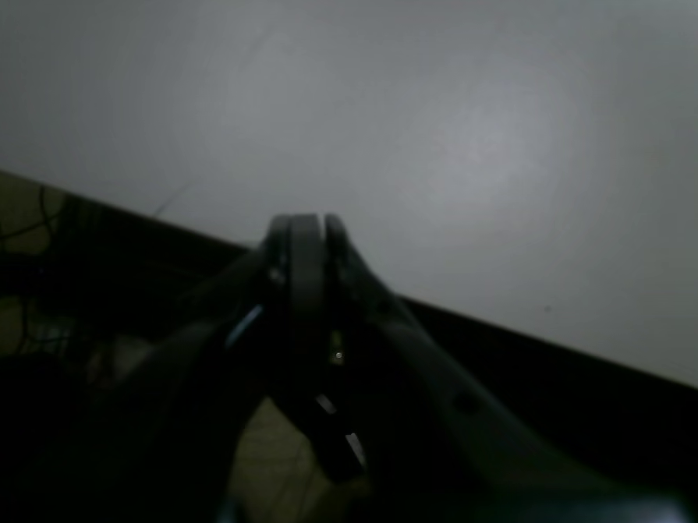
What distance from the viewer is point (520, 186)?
5.57 inches

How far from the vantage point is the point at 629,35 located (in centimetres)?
14.6

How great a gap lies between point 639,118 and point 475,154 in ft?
0.177

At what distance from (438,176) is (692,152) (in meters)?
0.081

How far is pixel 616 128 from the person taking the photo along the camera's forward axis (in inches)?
5.70

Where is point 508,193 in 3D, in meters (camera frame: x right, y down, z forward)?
(0.050, -0.022, 0.141)

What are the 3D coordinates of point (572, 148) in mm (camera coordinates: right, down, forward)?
(71, -36, 143)

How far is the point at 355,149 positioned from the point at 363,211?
0.020 meters

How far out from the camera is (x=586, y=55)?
0.145m

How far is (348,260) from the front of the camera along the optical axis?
9.7 cm

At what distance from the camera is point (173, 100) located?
0.133m

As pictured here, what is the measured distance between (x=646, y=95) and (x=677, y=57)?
0.016 m

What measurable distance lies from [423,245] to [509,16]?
0.079m

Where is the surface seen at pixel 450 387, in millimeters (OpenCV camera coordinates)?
(15, 19, 65)

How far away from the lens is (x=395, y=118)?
139 millimetres

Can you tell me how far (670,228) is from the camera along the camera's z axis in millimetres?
145

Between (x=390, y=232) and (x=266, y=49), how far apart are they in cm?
7.2

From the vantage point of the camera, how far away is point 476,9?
0.142 meters
